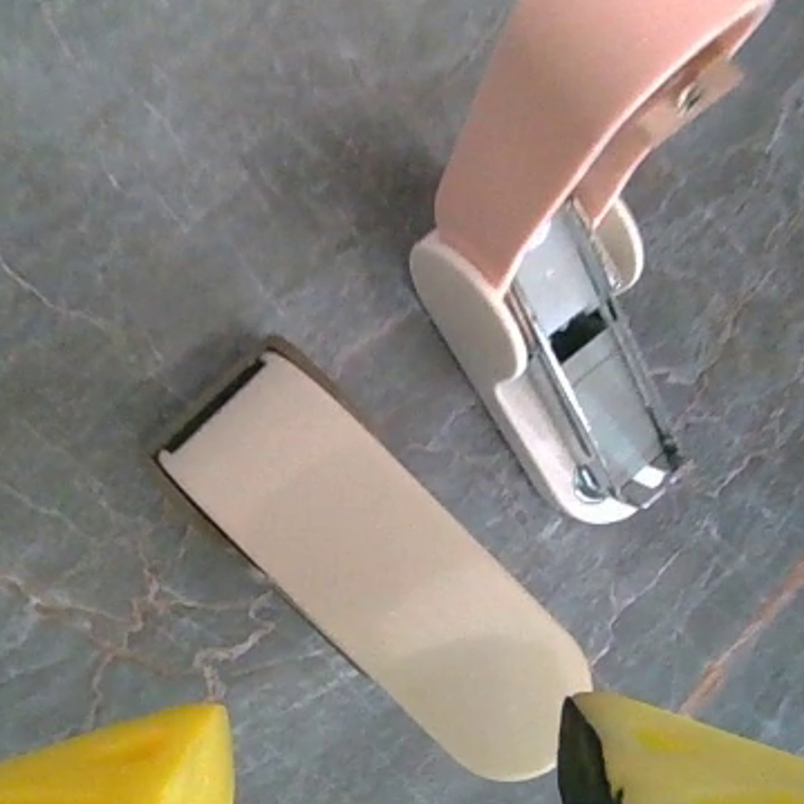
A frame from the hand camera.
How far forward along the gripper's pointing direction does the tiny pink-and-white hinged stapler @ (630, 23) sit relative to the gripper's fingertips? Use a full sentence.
Along the tool axis, the tiny pink-and-white hinged stapler @ (630, 23) sits beyond the tool tip by 0.6 inches.

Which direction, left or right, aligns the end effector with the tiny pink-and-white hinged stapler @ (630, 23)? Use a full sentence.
The tiny pink-and-white hinged stapler @ (630, 23) is positioned to the gripper's right.

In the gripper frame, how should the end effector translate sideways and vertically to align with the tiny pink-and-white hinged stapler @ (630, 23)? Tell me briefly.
It's 0.8 inches to the right and 2.7 inches up.

